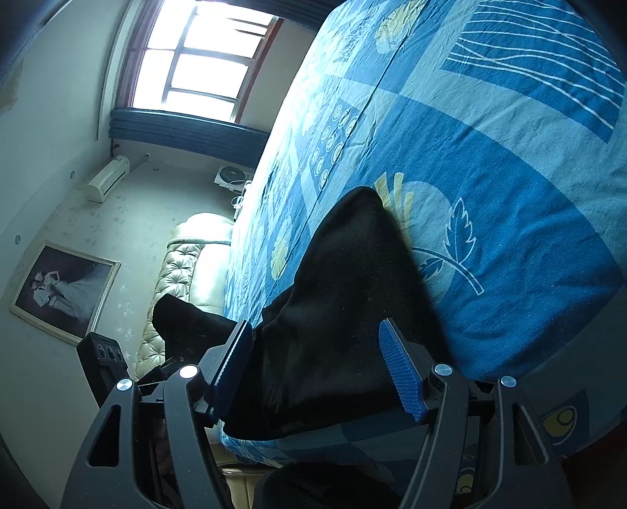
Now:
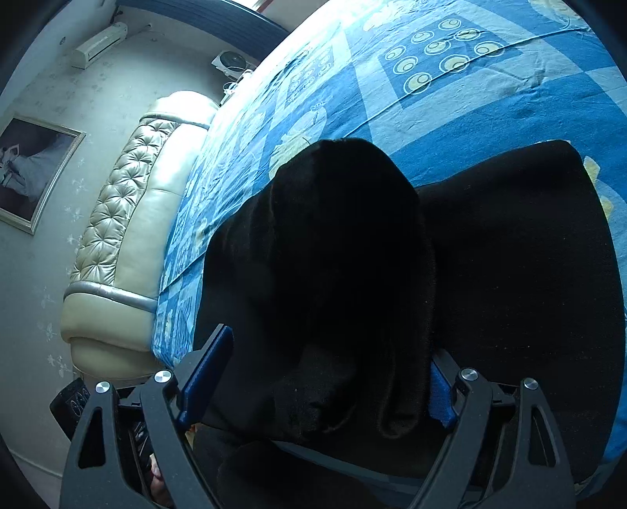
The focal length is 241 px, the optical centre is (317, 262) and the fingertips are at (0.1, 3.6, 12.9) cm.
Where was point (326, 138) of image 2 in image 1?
[292, 240]
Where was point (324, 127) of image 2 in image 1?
[291, 231]
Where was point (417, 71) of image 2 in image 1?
[323, 169]
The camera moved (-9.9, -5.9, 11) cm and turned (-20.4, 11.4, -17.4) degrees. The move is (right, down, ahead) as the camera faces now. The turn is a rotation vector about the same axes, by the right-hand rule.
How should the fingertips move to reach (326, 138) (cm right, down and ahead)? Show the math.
Same point in image 1: (292, 240)
Lens distortion: small
Corrected for the turn = (292, 240) rotated by (20.4, -11.4, 17.4) degrees = (260, 129)
Shift in x = 260 - 326 = -66 px
Pixels from centre = 260 - 317 = -57 px
Depth = (focal length * move right - pixels from centre * move ahead) / shift = (241 * (-9.9) - (-57) * 11) / (-66) = (-2385.9 - (-627)) / (-66) = -1758.9 / (-66) = 26.7 cm
Right of the camera: about 1.2 cm
Down from the camera: about -15.2 cm
Offset = (right, down, depth) - fingertips = (1.2, -15.2, 26.7) - (0.1, 3.6, 12.9) = (1.1, -18.8, 13.8) cm
If I closed now, would that point be between the fingertips? no
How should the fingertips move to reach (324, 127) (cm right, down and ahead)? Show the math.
Same point in image 1: (291, 231)
Lens distortion: large, but it has little effect on this depth
Corrected for the turn = (291, 231) rotated by (20.4, -11.4, 17.4) degrees = (261, 117)
Shift in x = 261 - 324 = -63 px
Pixels from centre = 261 - 317 = -56 px
Depth = (focal length * move right - pixels from centre * move ahead) / shift = (241 * (-9.9) - (-56) * 11) / (-63) = (-2385.9 - (-616)) / (-63) = -1769.9 / (-63) = 28.1 cm
Right of the camera: about 0.9 cm
Down from the camera: about -17.8 cm
Offset = (right, down, depth) - fingertips = (0.9, -17.8, 28.1) - (0.1, 3.6, 12.9) = (0.8, -21.4, 15.2) cm
If I closed now, would that point be between the fingertips? no
